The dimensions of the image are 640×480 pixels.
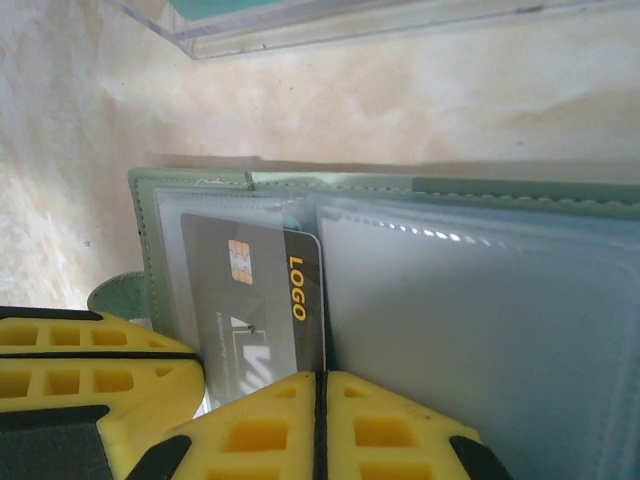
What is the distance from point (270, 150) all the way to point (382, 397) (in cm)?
6.3

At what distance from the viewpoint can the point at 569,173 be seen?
0.202ft

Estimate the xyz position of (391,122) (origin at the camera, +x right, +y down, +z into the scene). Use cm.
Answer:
(1.4, -2.4, 7.8)

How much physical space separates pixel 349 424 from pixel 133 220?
0.121 metres

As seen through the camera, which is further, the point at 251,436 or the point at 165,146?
the point at 165,146

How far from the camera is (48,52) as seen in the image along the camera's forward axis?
0.540 ft

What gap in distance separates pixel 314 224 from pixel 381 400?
0.038 m

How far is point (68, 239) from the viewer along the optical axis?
198 mm

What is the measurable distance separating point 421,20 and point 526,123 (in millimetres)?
26

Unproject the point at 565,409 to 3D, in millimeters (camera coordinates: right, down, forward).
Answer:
(38, 26, 61)

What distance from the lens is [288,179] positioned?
3.72 inches

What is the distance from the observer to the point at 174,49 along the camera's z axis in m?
0.114

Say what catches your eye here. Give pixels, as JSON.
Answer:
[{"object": "clear plastic box", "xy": [250, 40]}]

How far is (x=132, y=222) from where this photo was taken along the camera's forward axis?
0.153 metres

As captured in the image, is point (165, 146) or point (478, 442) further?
point (165, 146)

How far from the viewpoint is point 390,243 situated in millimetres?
75

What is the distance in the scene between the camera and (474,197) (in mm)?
69

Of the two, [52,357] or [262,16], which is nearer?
[262,16]
